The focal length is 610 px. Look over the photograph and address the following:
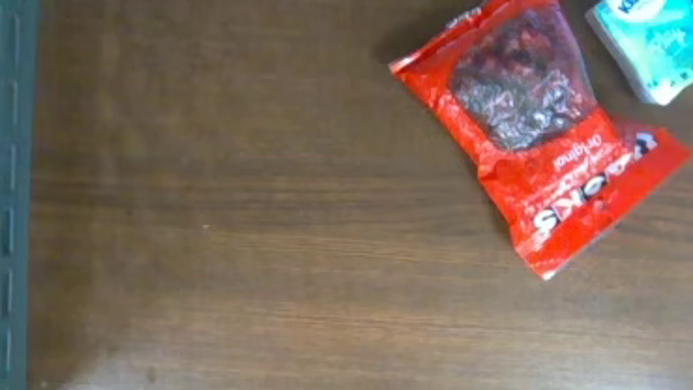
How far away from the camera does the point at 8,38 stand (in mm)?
367

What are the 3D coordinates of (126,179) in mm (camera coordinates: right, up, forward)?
(-145, 10, 409)

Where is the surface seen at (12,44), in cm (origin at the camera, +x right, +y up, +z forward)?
(-19.8, 8.9, 37.0)

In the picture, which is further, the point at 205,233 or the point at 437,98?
the point at 205,233

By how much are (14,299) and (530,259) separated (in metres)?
0.33

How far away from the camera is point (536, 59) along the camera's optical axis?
1.196 feet

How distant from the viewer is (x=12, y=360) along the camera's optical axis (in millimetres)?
390

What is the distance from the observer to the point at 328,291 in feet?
1.33

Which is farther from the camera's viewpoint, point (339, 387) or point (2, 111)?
point (339, 387)

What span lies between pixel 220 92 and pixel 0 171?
13.9cm

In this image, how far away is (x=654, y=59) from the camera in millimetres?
371

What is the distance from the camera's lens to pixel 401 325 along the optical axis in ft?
1.33

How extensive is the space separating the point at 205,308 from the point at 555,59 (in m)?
0.27

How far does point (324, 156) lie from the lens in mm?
405

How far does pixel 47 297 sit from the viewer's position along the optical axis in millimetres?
410

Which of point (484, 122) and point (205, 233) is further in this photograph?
point (205, 233)

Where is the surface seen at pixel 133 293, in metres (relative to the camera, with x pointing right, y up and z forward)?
(-0.143, -0.066, 0.409)

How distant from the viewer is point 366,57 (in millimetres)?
405

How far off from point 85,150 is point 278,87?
135mm

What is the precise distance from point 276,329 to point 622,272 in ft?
0.78

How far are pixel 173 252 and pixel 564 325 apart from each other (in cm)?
26.8
